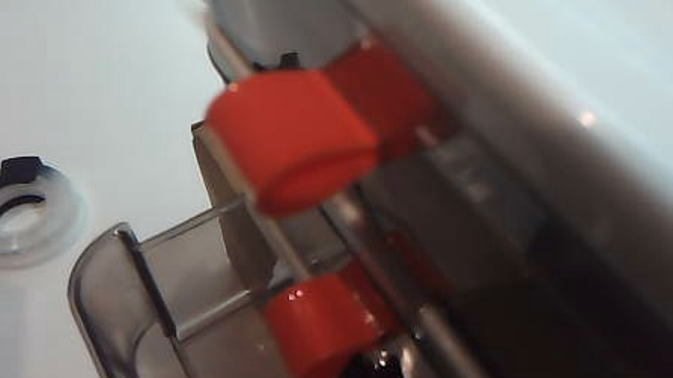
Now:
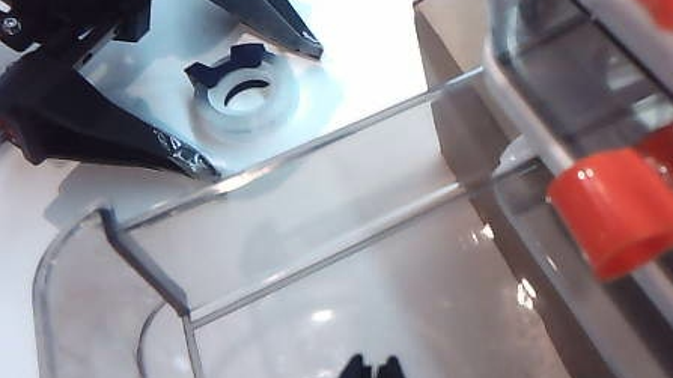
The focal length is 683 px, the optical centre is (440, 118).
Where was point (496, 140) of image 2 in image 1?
[266, 258]
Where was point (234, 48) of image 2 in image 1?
[4, 163]
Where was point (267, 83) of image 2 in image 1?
[42, 198]
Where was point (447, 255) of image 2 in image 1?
[234, 370]
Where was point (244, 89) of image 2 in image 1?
[15, 206]
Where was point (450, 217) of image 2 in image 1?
[238, 330]
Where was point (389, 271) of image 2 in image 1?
out of view
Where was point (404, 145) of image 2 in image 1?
[192, 258]
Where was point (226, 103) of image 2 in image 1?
out of view
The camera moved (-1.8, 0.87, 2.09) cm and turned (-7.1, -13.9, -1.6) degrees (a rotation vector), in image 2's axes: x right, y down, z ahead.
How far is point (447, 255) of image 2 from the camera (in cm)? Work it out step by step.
In image 1: (234, 370)
Lens distortion: small
Corrected for the turn = (234, 370) rotated by (7.1, 13.9, 1.6) degrees = (405, 266)
Shift in x = 405 - 447 = -42 px
Pixels from centre = 405 - 440 = -35 px
Depth = (focal length * move right - pixels from centre * move ahead) / shift = (683 * (-1.8) - (-35) * 2.09) / (-42) = (-1229.4 - (-73.15)) / (-42) = -1156.25 / (-42) = 27.5 cm
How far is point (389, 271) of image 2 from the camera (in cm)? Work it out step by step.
In image 1: out of view, so can't triangulate
Estimated depth: about 28.0 cm
